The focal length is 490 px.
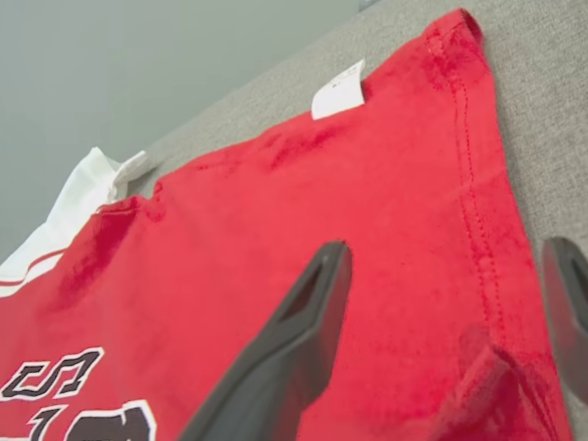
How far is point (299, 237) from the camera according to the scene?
19.9 cm

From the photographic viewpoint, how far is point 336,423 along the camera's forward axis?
5.60 inches

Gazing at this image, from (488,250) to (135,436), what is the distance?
15.1 centimetres

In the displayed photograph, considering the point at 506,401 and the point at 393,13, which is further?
the point at 393,13

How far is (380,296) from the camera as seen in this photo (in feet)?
0.504

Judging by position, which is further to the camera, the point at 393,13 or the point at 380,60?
the point at 393,13

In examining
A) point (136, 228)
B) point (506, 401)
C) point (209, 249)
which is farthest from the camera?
point (136, 228)

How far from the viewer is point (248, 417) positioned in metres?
0.072

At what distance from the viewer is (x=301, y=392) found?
0.270ft

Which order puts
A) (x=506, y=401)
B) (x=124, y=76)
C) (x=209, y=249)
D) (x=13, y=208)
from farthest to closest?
(x=13, y=208) → (x=124, y=76) → (x=209, y=249) → (x=506, y=401)

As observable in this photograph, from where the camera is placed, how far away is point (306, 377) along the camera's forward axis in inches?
3.27

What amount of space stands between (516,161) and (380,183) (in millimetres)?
53

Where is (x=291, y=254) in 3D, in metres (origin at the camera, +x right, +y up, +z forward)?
(0.000, -0.013, 0.195)

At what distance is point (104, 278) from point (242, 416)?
0.239 meters

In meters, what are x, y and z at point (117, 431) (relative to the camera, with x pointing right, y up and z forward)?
(-0.066, -0.082, 0.215)

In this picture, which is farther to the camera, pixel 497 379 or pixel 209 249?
pixel 209 249

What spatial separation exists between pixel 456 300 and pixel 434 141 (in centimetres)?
6.5

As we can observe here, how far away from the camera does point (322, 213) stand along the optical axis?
0.198m

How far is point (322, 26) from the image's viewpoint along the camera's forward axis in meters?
0.619

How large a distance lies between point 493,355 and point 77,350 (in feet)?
0.727

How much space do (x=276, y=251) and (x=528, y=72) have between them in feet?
0.386

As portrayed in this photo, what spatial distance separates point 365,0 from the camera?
1.858ft

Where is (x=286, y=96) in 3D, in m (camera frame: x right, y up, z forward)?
(-0.003, 0.071, 0.293)
